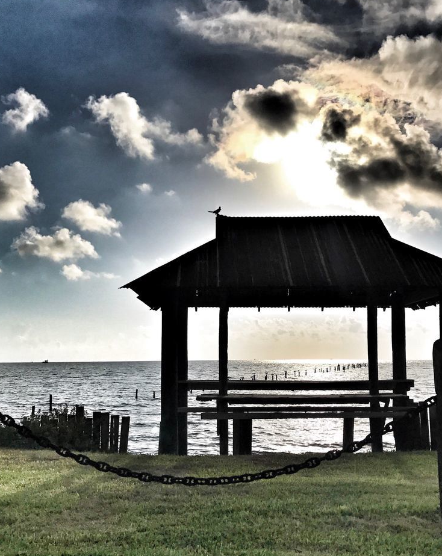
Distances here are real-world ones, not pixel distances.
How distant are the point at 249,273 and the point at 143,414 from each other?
1370 inches

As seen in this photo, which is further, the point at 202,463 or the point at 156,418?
the point at 156,418

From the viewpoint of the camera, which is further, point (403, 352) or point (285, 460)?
point (403, 352)

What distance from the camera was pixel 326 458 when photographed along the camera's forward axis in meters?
6.49

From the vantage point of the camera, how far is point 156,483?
9.07 meters

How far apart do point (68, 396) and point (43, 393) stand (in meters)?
7.30

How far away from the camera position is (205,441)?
26711 mm

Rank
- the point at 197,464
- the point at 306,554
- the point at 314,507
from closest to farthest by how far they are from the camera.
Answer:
the point at 306,554
the point at 314,507
the point at 197,464

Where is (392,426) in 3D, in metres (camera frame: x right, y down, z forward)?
(2.20, 1.91, 7.53)

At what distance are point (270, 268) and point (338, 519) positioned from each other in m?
7.36

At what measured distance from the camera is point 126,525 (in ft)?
21.3

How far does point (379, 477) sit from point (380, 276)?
15.5 ft

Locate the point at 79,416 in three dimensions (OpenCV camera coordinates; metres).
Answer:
(-3.93, 3.85, 16.57)

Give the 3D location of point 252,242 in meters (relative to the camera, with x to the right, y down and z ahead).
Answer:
(0.78, -0.86, 14.47)

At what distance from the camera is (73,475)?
9903 mm

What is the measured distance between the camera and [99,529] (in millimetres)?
6362

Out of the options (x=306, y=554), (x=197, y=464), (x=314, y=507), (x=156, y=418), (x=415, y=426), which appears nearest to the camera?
(x=306, y=554)

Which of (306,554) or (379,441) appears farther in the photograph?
(379,441)

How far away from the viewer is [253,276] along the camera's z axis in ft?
42.7

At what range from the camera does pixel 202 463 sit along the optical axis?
37.2ft

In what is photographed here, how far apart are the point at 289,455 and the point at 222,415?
5.69ft

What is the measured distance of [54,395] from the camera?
253 ft

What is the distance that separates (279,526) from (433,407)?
34.6 feet
